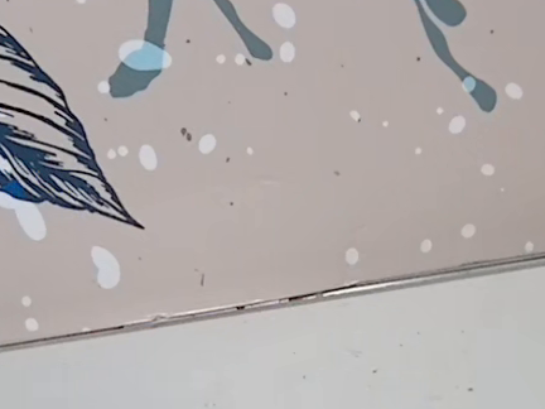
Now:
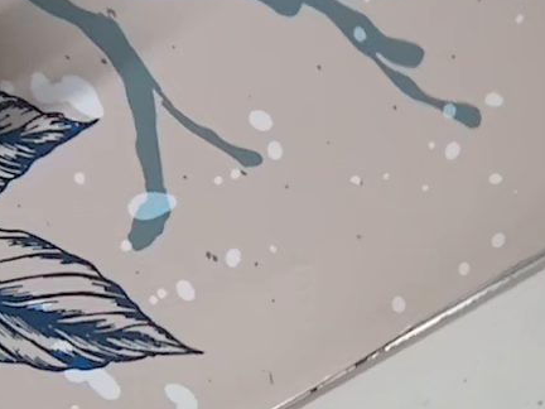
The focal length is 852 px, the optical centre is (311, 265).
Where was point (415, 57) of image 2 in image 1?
[456, 16]
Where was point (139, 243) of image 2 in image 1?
[118, 89]
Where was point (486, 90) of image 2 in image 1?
[510, 78]
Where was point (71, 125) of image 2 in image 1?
out of view
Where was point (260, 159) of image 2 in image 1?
[269, 55]
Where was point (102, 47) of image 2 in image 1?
out of view
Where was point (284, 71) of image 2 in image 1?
out of view
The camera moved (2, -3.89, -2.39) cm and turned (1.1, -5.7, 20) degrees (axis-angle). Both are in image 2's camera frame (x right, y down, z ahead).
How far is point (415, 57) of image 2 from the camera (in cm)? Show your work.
Same point in image 1: (456, 16)
Lens distortion: small, but non-square pixels can throw off triangulation
Depth by eye ≈ 52.9 cm
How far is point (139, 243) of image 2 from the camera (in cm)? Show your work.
Same point in image 1: (118, 89)
Lens distortion: small, but non-square pixels can throw off triangulation
Depth by eye ≈ 55.6 cm
